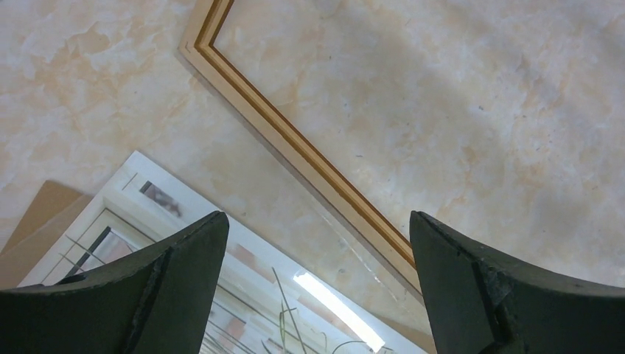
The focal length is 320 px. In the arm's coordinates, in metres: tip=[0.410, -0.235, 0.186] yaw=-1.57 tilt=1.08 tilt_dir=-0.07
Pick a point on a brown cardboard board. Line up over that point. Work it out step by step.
Brown cardboard board: at (59, 203)
Going straight down, the gripper lands at: (296, 230)
Offset right in the image ~ -0.210 m
Offset up in the image ~ 0.022 m
Image right, in the arm's axes = (cos(yaw), sin(yaw)) = (cos(-1.57), sin(-1.57)) = (0.001, -1.000)
Image up, in the arm's axes = (-sin(yaw), cos(yaw)) = (1.000, 0.001)
Move = offset right * image right + offset up * image up = -0.210 * (0.001, -1.000) + 0.022 * (1.000, 0.001) = (0.022, 0.210) m
Goal = tip + move = (0.410, -0.235) + (0.022, 0.210) = (0.432, -0.025) m
Length of the move = sqrt(0.022**2 + 0.210**2) = 0.211 m
Lined up to begin with (within 0.02 m)? 0.211 >= 0.02, so no
